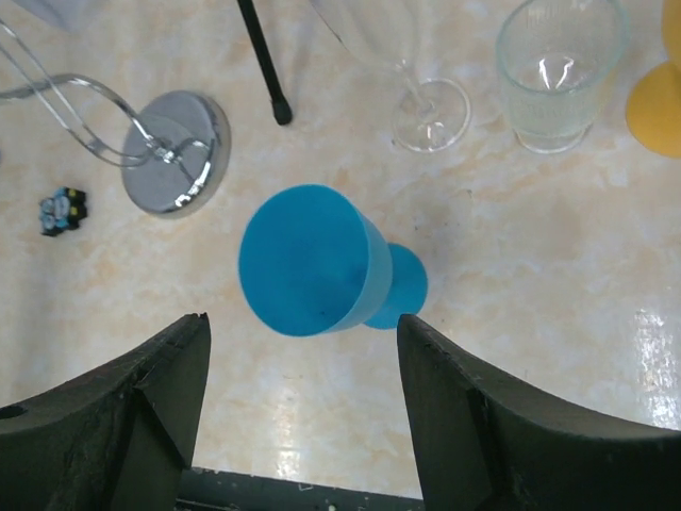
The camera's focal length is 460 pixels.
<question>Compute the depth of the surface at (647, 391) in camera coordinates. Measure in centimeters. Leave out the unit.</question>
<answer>32.4</answer>
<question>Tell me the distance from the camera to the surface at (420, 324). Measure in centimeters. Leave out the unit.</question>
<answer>13.2</answer>
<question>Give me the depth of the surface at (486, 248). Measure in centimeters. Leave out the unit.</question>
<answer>37.8</answer>
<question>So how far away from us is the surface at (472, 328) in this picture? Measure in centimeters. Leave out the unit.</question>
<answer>37.4</answer>
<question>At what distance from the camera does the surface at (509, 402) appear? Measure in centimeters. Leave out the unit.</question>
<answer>8.1</answer>
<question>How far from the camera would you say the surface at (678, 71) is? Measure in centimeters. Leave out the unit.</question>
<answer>33.8</answer>
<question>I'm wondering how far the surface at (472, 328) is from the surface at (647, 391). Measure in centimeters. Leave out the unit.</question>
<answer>12.1</answer>
